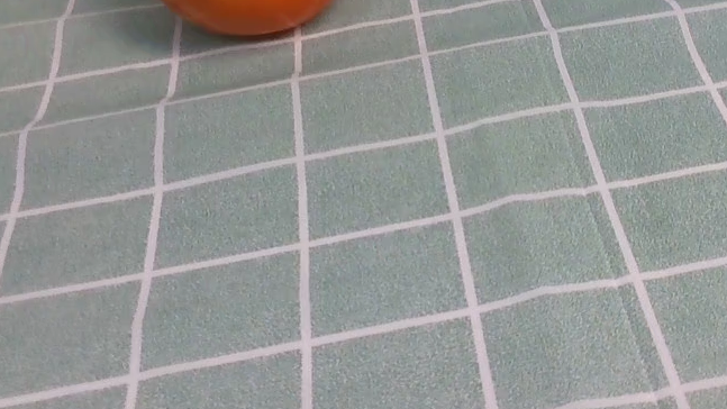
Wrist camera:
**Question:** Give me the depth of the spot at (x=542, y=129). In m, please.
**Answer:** 0.34 m

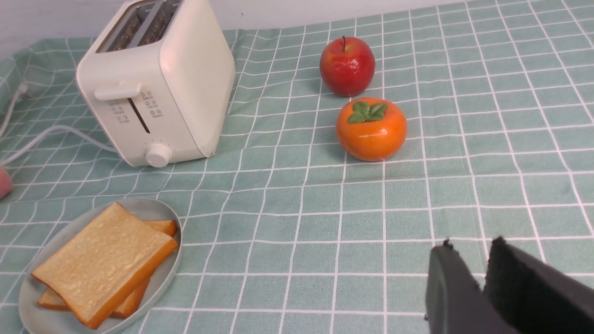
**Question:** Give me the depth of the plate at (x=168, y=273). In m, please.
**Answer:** 0.46 m

